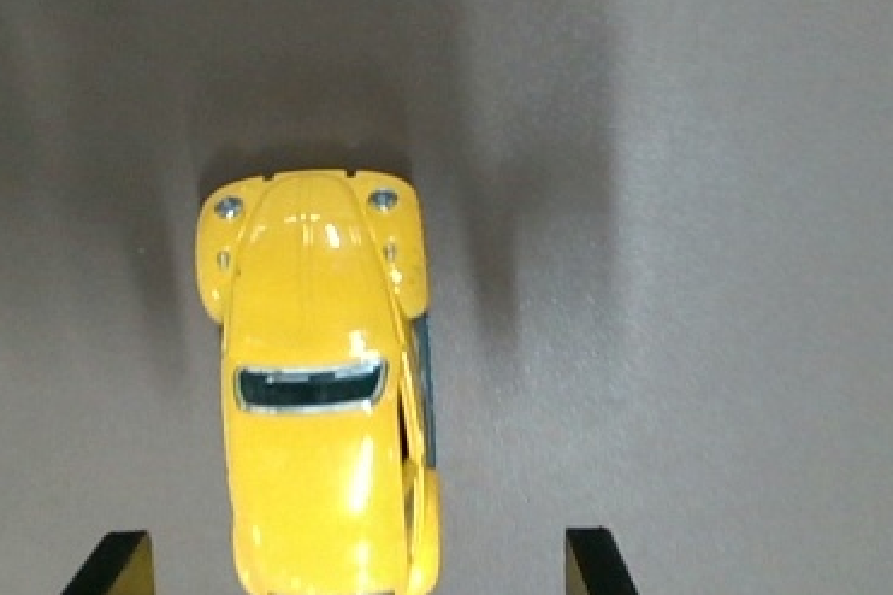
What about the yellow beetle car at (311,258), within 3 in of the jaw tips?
Yes
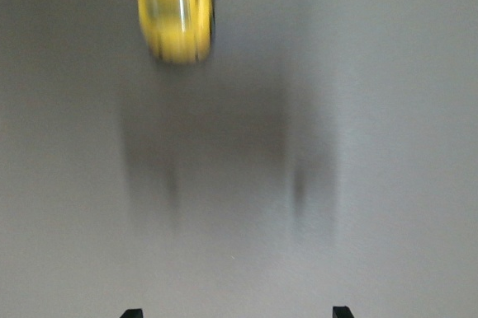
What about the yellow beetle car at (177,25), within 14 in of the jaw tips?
Yes
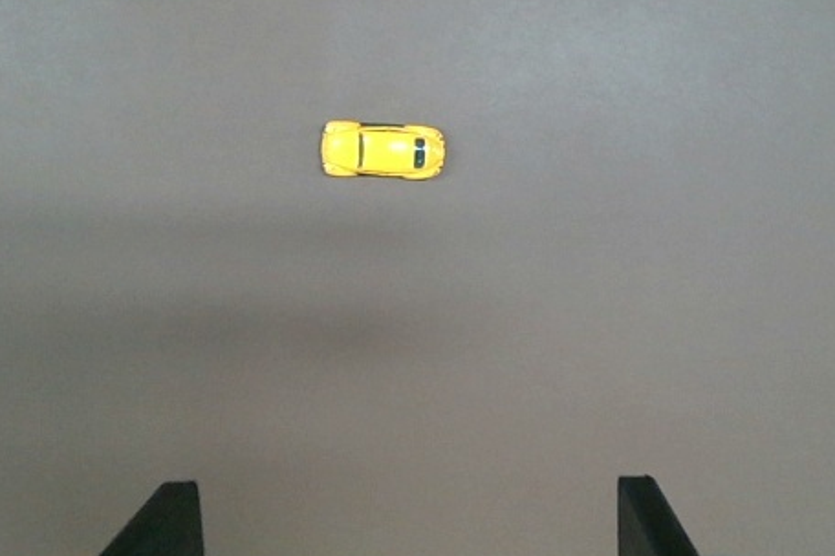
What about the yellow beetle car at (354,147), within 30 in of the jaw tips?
Yes
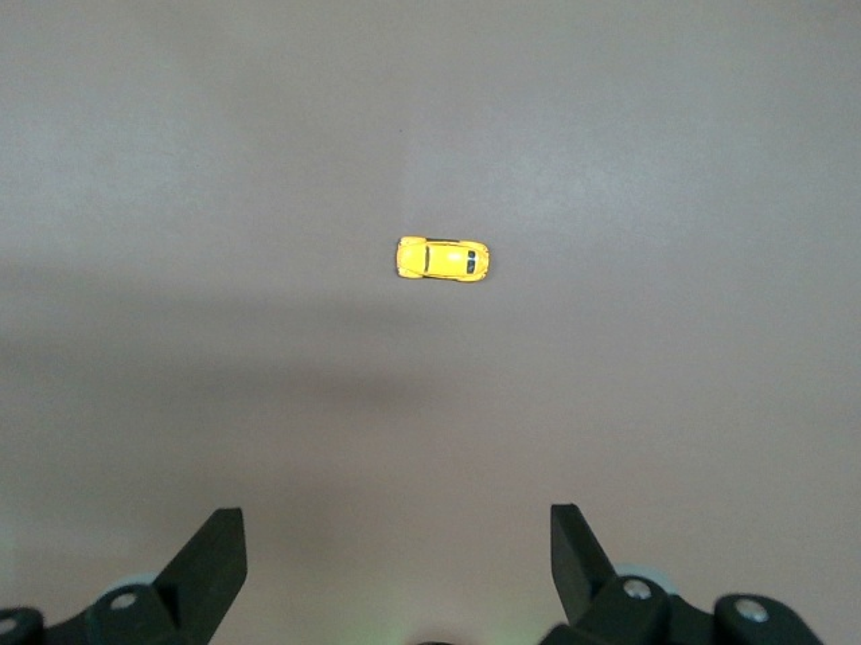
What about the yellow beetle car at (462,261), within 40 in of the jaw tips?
Yes
